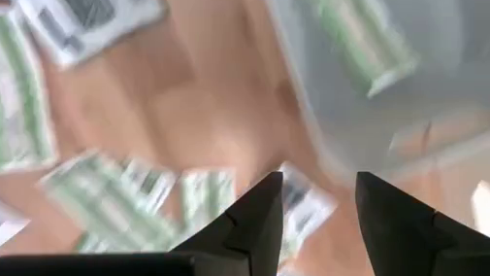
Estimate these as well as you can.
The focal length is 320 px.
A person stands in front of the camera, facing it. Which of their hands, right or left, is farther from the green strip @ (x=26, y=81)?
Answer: left
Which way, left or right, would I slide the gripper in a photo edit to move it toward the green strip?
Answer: left
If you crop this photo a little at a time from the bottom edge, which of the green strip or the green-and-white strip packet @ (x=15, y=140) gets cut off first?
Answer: the green-and-white strip packet
